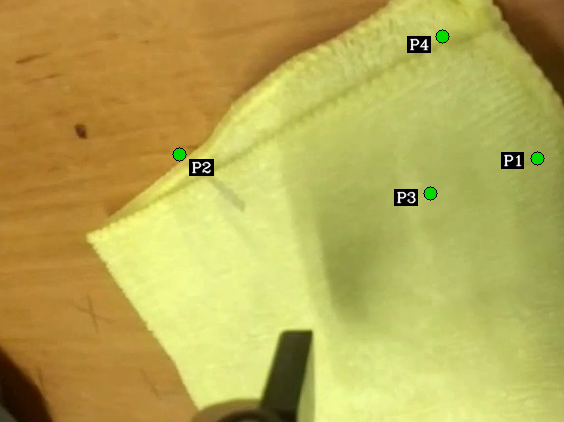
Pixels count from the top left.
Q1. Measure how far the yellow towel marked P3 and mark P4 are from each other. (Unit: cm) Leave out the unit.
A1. 3.7

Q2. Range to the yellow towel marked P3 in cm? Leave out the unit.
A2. 17.1

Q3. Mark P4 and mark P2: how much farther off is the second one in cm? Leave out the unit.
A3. 6.1

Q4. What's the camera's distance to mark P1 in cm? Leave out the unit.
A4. 15.6

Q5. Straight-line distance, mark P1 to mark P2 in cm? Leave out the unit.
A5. 10.6

